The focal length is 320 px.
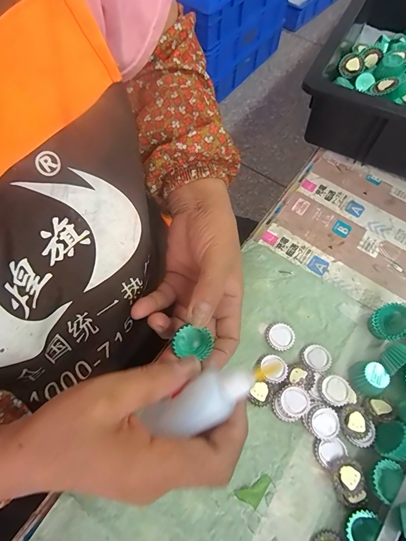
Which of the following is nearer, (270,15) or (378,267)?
(378,267)

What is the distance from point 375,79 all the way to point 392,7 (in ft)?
0.633

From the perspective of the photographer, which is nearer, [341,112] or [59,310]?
[59,310]

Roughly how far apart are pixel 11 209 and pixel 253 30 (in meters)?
1.837

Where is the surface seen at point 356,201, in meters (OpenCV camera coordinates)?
(0.191, -0.086, 0.398)

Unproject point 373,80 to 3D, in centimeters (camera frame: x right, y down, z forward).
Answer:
(21.3, -23.7, 40.0)

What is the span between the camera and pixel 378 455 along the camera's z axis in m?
0.278

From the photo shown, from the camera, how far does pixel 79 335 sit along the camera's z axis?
28.9 cm

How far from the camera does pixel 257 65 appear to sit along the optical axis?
5.536 feet

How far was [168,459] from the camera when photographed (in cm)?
17.1

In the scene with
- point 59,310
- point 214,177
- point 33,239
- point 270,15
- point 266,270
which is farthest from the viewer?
point 270,15

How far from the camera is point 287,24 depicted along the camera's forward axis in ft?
6.214

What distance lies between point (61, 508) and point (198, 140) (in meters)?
0.334

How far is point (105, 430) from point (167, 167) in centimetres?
23.1

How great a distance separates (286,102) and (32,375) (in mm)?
1754

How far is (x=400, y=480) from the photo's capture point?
26.3 centimetres

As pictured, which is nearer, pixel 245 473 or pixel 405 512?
pixel 405 512

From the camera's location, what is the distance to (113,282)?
11.15 inches

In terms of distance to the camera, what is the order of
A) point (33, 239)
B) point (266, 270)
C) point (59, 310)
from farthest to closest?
1. point (266, 270)
2. point (59, 310)
3. point (33, 239)

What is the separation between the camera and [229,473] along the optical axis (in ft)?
0.591

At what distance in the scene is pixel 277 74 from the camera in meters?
1.699

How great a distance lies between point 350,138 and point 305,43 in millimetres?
1872

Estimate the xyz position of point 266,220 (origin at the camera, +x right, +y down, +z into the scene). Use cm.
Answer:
(7.7, -6.1, 39.1)
